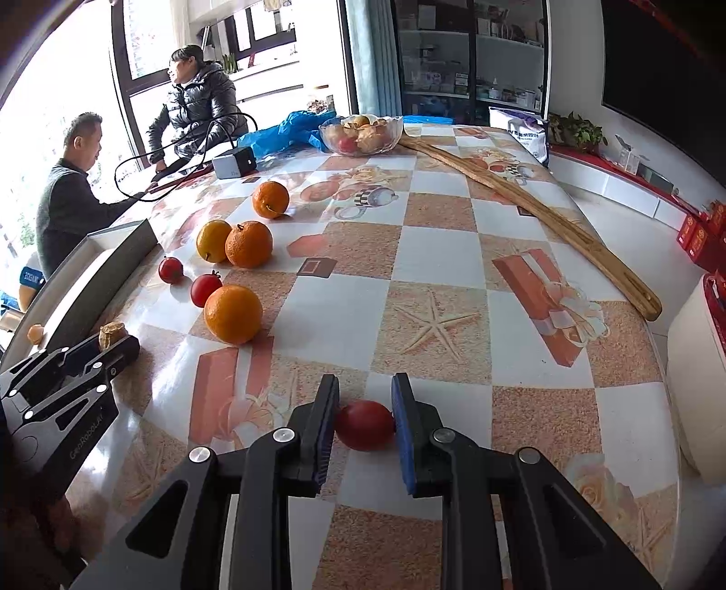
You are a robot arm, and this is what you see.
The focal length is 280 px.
In the depth comparison of the long wooden stick at (537,210) and the red tomato at (364,425), the closer one is the red tomato.
From the viewpoint of this photo, the surface at (169,169) is 111.8 cm away.
Ranking the surface at (189,212) and the surface at (297,119) by depth, the farther comes out as the surface at (297,119).
In this image, the depth of the surface at (234,394) is roughly 13.2 cm.
